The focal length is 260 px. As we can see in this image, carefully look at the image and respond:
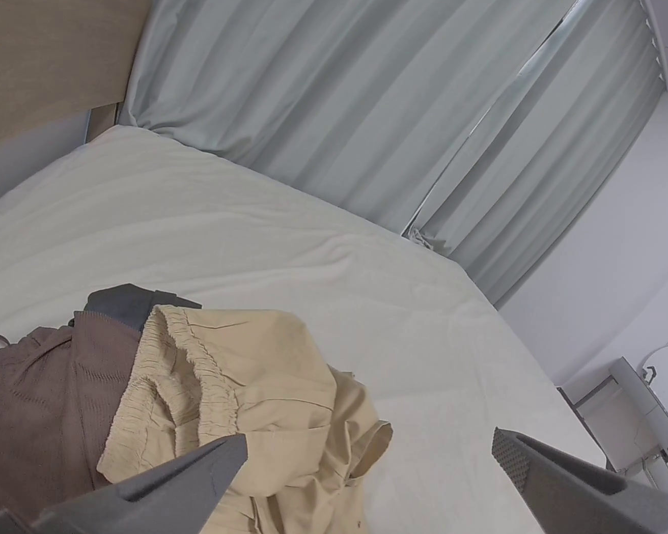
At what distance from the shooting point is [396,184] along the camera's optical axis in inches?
50.84

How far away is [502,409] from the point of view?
21.39 inches

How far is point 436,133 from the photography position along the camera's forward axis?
1.15m

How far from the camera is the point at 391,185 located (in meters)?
1.29

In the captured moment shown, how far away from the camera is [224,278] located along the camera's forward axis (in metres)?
0.47

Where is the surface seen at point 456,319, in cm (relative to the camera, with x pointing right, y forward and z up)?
(44.1, 87.2, -18.4)

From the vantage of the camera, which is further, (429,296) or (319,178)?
(319,178)

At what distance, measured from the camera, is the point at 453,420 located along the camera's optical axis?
0.44m

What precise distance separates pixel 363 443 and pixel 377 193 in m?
1.21

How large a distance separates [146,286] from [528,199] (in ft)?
6.56

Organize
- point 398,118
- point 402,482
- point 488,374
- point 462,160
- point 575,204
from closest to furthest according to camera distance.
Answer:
point 402,482 → point 488,374 → point 398,118 → point 462,160 → point 575,204

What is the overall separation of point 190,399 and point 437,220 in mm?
1511

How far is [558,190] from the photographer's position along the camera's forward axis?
1.43m

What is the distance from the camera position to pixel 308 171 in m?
1.17

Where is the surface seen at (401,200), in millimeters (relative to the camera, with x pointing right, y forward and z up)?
(346, 1351, 353)

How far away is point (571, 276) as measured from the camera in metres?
1.66

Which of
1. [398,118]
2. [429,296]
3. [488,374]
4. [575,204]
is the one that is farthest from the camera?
[575,204]

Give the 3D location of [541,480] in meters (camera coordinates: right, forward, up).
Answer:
(0.059, 0.046, -0.060)

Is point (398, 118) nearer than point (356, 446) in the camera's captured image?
No

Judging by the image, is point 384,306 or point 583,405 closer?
point 384,306

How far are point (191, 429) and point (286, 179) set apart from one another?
111.4 cm

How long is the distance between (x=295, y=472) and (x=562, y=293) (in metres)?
2.44

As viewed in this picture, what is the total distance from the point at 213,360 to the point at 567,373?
2.77m
